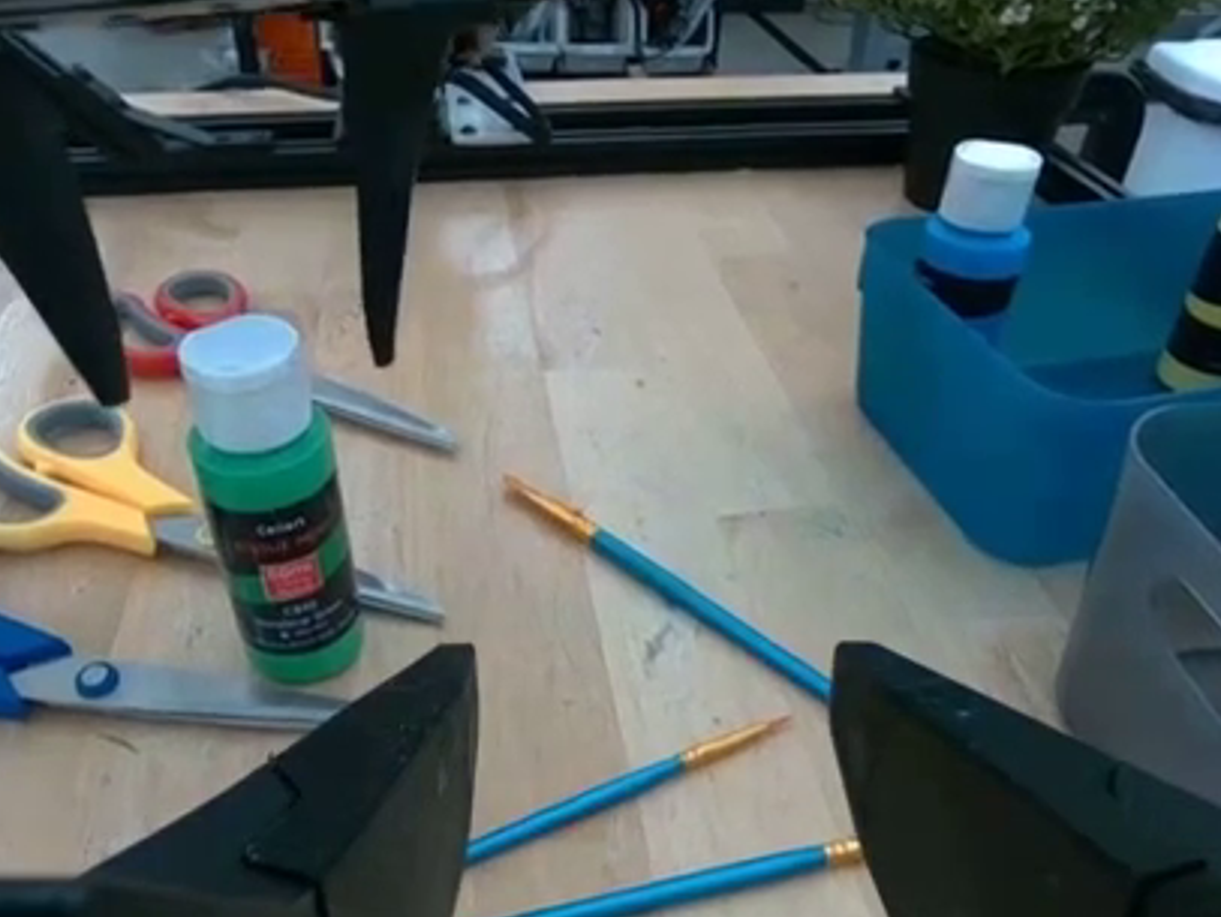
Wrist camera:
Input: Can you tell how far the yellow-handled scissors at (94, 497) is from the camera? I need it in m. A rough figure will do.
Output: 0.32 m
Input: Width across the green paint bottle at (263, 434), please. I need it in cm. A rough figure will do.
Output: 3 cm
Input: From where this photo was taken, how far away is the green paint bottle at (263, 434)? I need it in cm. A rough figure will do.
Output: 22 cm
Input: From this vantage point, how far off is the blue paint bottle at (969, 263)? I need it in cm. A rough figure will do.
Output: 32 cm
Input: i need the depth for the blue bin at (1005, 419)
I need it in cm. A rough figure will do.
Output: 28 cm
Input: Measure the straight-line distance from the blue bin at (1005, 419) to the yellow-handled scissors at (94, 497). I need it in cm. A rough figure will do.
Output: 28 cm
